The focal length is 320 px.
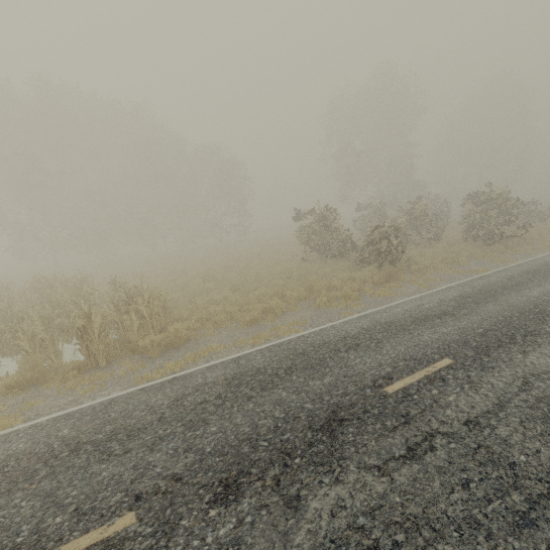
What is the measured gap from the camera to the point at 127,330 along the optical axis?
9.59 meters

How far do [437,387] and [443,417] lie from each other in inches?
31.6

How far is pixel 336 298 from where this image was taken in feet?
40.2

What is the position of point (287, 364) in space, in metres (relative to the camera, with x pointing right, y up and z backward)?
(0.30, -2.01, -7.00)

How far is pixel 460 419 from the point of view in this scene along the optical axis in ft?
14.7

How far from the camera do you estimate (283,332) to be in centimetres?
925

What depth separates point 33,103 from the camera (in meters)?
29.0

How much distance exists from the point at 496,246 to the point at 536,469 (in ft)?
54.6

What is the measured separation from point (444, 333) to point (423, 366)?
70.4 inches

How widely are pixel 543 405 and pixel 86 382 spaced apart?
9.31m

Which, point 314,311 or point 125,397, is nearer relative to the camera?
point 125,397

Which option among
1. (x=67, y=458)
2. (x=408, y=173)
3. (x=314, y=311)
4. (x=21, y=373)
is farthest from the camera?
(x=408, y=173)

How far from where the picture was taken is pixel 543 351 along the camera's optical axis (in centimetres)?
600

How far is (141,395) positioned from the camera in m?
6.61

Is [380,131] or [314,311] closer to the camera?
[314,311]

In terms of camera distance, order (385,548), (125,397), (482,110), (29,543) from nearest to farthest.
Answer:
1. (385,548)
2. (29,543)
3. (125,397)
4. (482,110)

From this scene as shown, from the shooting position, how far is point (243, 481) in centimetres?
396

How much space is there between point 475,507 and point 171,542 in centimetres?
328

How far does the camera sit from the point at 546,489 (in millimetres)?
3302

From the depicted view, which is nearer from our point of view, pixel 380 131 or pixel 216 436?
pixel 216 436
